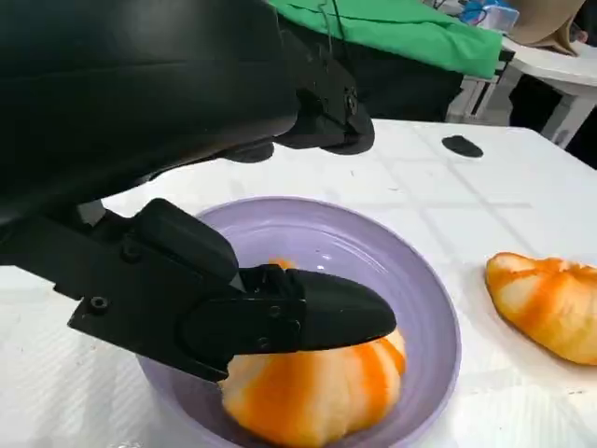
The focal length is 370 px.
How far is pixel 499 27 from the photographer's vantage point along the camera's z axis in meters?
0.93

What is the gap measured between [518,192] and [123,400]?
0.47 meters

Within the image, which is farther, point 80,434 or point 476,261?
point 476,261

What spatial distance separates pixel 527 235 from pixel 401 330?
0.22 meters

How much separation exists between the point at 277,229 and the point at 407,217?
0.476 feet

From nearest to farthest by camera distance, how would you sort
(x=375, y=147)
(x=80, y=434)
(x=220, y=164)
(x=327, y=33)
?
(x=80, y=434), (x=220, y=164), (x=375, y=147), (x=327, y=33)

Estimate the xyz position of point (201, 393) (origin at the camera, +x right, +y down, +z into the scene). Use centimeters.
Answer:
(-5.1, 8.4, 18.2)

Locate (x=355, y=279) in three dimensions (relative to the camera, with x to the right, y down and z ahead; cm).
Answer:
(4.0, 4.1, 28.0)

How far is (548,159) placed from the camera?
559 mm

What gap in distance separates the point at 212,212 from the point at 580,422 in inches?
10.76

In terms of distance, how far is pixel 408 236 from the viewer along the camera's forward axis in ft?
1.13

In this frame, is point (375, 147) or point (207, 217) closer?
point (207, 217)

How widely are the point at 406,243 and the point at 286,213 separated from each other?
97 mm

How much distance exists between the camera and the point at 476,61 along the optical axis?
0.69 meters

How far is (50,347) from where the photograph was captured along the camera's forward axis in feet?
0.68

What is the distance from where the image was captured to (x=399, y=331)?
0.807ft

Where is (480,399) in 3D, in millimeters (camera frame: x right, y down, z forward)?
(110, 108, 225)

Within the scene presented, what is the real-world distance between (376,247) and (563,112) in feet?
3.63

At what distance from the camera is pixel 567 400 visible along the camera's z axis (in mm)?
234

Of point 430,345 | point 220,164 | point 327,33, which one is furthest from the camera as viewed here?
point 327,33

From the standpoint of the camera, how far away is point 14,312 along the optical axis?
0.727 ft

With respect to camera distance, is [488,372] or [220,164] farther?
[220,164]

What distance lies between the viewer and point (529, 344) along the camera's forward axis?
0.867ft
